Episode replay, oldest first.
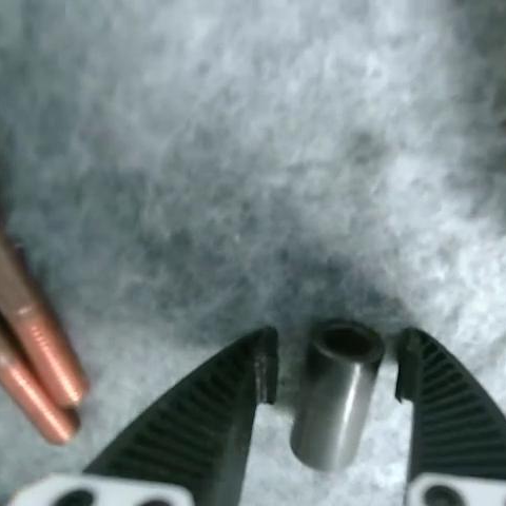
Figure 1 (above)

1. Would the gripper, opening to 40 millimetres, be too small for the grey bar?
No
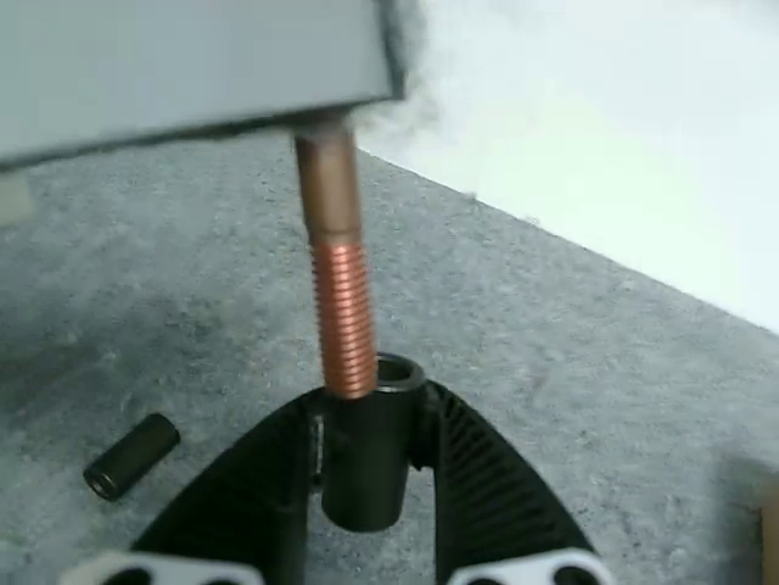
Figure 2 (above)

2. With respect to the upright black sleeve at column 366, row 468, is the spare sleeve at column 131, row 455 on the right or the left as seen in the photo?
left
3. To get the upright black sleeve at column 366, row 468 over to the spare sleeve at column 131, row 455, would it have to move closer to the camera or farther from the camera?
farther
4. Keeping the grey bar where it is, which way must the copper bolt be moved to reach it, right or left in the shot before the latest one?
right
